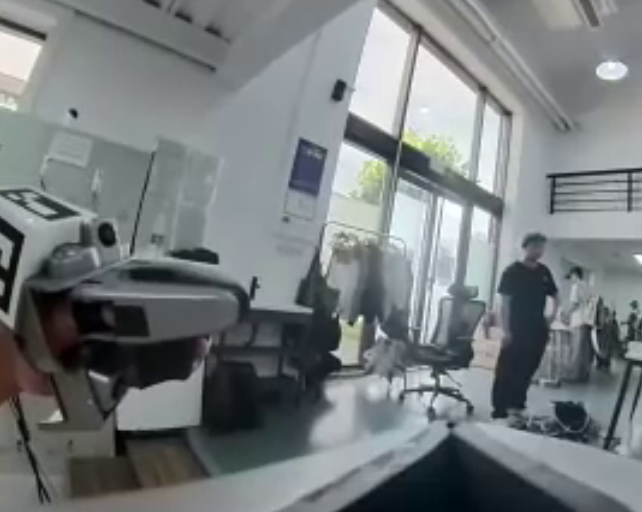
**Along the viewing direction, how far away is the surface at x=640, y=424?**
around 2283 millimeters

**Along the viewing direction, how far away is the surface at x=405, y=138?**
around 4431 millimeters

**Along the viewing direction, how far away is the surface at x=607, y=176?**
around 4958 millimeters

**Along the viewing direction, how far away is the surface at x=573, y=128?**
around 5547 millimeters

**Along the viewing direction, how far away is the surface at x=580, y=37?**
around 4577 millimeters

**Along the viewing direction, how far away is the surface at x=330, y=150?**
around 3421 millimeters

